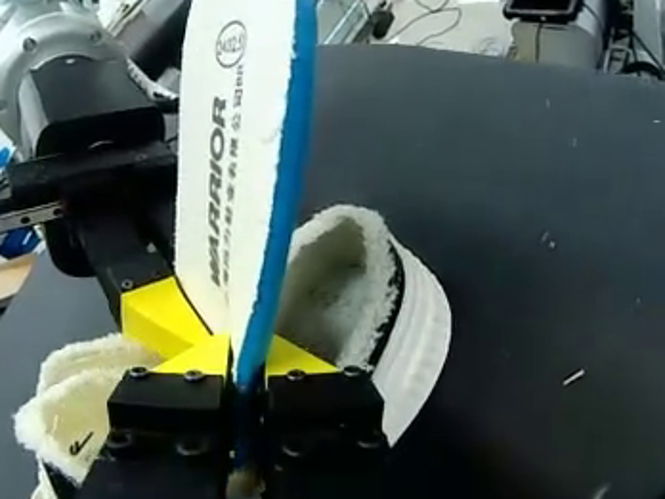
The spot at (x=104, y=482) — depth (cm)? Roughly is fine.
Roughly 6 centimeters from the viewpoint.
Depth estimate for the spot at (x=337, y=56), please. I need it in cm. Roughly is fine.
About 30 centimeters.
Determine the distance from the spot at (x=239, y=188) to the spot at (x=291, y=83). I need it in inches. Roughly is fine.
Somewhere around 1 inch.
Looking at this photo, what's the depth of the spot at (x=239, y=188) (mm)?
Around 91 millimeters.
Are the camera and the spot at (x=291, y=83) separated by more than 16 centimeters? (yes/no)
no
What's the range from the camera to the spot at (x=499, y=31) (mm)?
Depth: 1280 millimeters.
